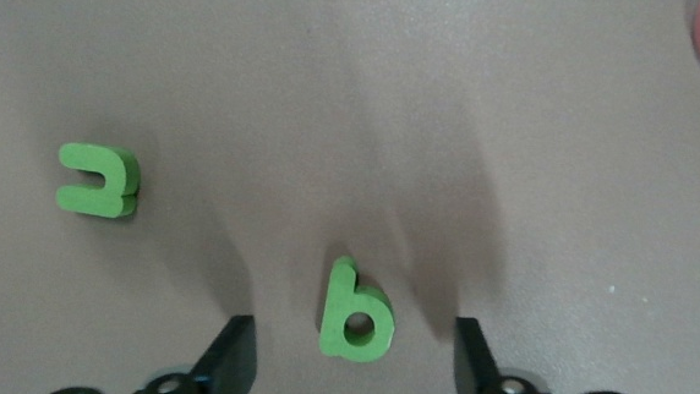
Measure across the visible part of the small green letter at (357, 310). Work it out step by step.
Real size ≈ 2.3 cm
Edges: (326, 304), (393, 317)
Apparent size = √((393 - 326)² + (317 - 304)²) = 68 px
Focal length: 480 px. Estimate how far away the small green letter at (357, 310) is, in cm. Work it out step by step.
Depth = focal length × real size / apparent size = 480 × 2.3 / 68 = 16.2 cm
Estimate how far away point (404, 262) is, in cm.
16.3
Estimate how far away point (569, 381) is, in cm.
16.3
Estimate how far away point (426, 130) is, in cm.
15.8
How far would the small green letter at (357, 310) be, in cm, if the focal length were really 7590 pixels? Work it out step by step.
Depth = focal length × real size / apparent size = 7590 × 2.3 / 68 = 256.7 cm
